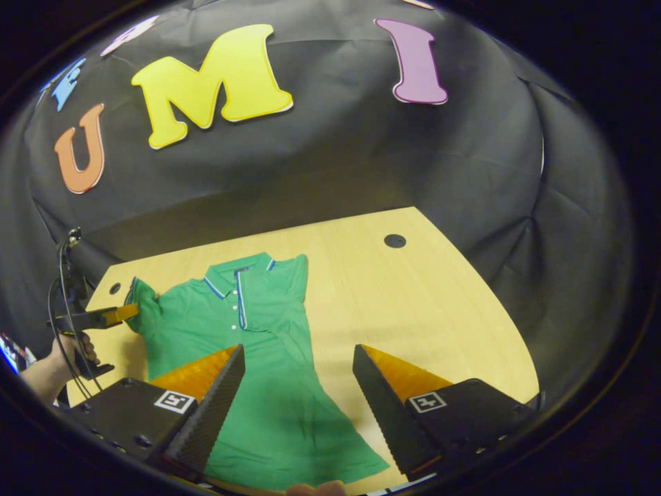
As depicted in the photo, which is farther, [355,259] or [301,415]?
[355,259]

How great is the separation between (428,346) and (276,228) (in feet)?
1.635

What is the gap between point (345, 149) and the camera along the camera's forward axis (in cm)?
44.4

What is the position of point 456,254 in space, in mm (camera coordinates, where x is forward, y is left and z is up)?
(474, -309, -16)

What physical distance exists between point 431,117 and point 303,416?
688mm

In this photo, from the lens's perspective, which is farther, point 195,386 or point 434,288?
point 434,288

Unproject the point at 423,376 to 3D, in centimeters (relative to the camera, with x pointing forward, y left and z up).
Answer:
(9.4, -5.5, -7.8)

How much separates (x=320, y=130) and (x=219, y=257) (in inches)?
17.08

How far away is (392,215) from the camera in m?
0.632

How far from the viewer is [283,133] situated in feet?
1.294

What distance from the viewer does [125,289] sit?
1.395 feet

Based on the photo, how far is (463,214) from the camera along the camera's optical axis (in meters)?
0.559

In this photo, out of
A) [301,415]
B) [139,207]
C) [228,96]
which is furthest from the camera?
[139,207]

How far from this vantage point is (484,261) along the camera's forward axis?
0.626 metres

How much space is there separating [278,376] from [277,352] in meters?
0.048

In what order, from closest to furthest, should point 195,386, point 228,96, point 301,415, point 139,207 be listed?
1. point 195,386
2. point 301,415
3. point 228,96
4. point 139,207

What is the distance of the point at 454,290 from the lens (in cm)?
39.1

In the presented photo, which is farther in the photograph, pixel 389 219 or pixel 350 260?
pixel 389 219

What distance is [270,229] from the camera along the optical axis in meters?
0.598

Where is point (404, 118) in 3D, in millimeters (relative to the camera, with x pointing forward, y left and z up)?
(392, -177, 325)

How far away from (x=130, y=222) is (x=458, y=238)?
0.987 meters

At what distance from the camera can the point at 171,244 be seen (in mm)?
543

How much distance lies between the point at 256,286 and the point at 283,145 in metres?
0.346
